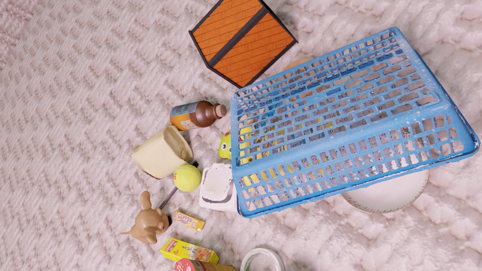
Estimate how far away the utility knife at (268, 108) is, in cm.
73.2
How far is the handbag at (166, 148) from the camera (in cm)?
88.4
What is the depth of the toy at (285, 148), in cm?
67.6
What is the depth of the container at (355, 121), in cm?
56.6
